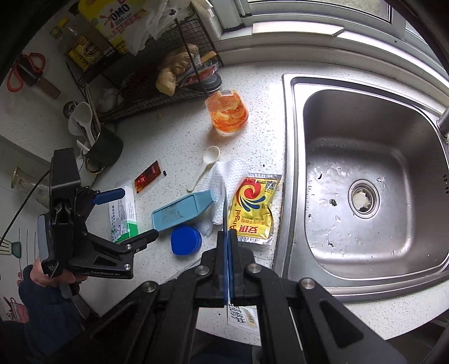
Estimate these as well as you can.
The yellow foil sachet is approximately 2.0 in in width.
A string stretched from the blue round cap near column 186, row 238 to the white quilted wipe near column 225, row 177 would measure 3.8 in.
